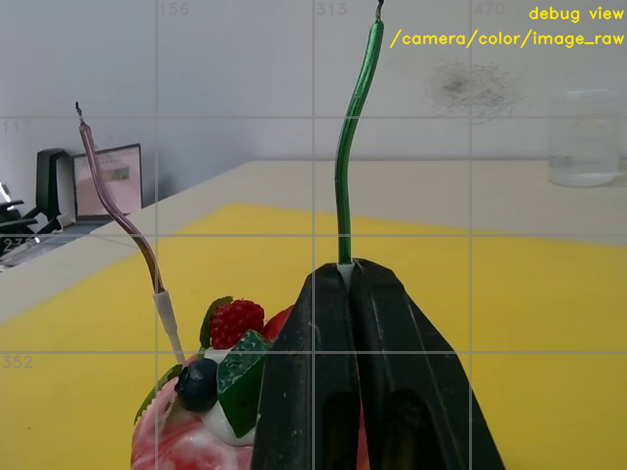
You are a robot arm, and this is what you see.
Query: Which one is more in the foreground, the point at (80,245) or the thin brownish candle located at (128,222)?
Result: It looks like the thin brownish candle located at (128,222) is nearer.
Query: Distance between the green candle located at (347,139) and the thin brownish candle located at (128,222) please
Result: roughly 3.9 in
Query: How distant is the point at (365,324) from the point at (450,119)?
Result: It's about 22.6 in.
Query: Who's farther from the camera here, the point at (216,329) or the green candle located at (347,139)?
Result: The point at (216,329) is further away.
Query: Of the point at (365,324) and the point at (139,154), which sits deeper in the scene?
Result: The point at (139,154), I'd say.
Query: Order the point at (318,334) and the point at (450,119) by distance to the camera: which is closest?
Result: The point at (318,334) is closer.
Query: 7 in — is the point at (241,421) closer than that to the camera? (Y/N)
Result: Y
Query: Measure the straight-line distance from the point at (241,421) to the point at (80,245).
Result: 21.8 in or so.
